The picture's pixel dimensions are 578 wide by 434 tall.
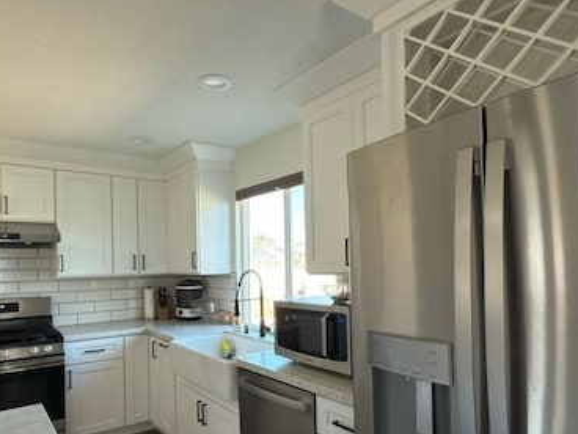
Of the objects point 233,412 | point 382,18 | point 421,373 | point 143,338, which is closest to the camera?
point 421,373

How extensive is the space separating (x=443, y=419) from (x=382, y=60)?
1.24 m

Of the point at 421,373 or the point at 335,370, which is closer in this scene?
the point at 421,373

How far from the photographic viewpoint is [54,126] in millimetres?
2827

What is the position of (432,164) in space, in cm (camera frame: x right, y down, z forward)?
(37, -13, 110)

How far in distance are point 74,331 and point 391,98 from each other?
2.99 metres

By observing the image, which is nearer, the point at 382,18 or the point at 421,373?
the point at 421,373

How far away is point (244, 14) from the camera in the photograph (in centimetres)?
168

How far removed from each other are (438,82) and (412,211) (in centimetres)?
68

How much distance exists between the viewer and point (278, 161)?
3122 millimetres

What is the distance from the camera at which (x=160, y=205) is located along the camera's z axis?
3.80m

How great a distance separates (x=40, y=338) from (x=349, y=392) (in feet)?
7.99

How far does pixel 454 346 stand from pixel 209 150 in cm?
280

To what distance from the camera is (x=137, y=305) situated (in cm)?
378

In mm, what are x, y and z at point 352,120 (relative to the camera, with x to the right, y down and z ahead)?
(290, -438, 1999)

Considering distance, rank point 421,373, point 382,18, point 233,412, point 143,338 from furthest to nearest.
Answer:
point 143,338, point 233,412, point 382,18, point 421,373

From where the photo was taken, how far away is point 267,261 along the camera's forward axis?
3.25 m

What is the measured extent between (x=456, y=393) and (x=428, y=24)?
121 cm

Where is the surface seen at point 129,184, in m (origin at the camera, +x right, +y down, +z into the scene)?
(-1.46, -0.27, 3.63)

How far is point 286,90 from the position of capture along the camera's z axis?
88.3 inches

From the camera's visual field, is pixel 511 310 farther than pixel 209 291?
No

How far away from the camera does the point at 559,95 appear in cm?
89

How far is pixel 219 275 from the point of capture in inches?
145
